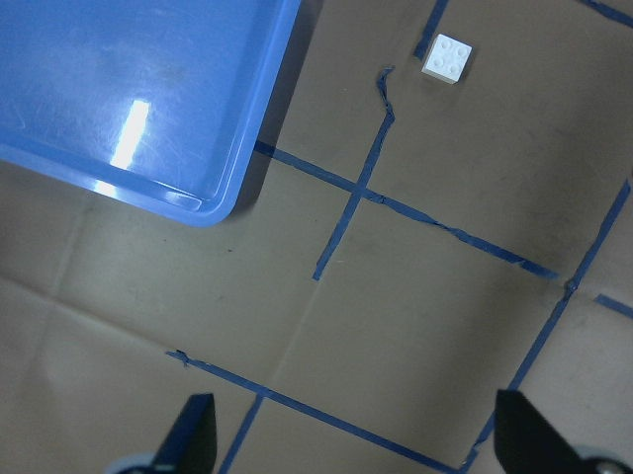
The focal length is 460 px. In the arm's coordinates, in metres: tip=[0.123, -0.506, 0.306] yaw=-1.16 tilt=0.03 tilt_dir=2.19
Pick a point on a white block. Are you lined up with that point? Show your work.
White block: at (447, 58)
Spot straight below the gripper: (339, 258)
Gap right in the picture: about 0.099 m
Gap up in the picture: about 0.184 m
Picture right, in the arm's axes = (cos(yaw), sin(yaw)) = (cos(-1.16), sin(-1.16)) = (0.399, -0.917)
Picture up, in the arm's axes = (-sin(yaw), cos(yaw)) = (0.917, 0.399)
Move = gap right * picture right + gap up * picture up = 0.099 * (0.399, -0.917) + 0.184 * (0.917, 0.399) = (0.208, -0.017) m
New position = tip + move = (0.123, -0.506) + (0.208, -0.017) = (0.331, -0.523) m
Distance to move = sqrt(0.208^2 + (-0.017)^2) = 0.209 m
Lined up (within 0.02 m)? 0.209 >= 0.02, so no
